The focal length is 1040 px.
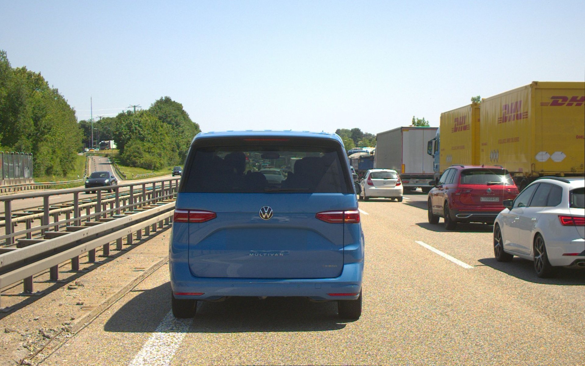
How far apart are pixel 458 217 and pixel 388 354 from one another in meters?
17.5

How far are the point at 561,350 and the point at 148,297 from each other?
17.3ft

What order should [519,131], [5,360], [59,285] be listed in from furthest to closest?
[519,131] → [59,285] → [5,360]

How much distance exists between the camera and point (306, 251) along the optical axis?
9617mm

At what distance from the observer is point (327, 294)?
9.49m

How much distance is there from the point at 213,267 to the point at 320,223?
1070mm

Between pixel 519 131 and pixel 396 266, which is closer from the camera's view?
pixel 396 266

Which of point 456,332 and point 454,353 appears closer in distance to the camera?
point 454,353

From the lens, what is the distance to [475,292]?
13.1m

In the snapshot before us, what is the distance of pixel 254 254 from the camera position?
31.5 ft

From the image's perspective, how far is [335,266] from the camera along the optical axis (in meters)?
9.63

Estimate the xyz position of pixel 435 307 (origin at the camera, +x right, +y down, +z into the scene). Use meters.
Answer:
(1.61, 1.41, 11.57)

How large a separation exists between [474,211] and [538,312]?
13977 mm

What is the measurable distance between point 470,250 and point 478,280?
17.9 ft

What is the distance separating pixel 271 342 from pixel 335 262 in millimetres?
979

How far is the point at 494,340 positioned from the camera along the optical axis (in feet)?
30.6

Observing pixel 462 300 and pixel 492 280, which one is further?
pixel 492 280

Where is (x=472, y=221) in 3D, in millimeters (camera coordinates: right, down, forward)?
(4444, 1021, 25542)

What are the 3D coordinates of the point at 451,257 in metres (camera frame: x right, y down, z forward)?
(2.83, 1.37, 18.43)

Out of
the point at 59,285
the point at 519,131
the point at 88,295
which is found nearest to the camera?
the point at 88,295

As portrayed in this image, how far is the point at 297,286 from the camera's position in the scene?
31.1 feet

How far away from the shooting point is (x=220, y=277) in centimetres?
962

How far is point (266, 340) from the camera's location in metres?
9.30
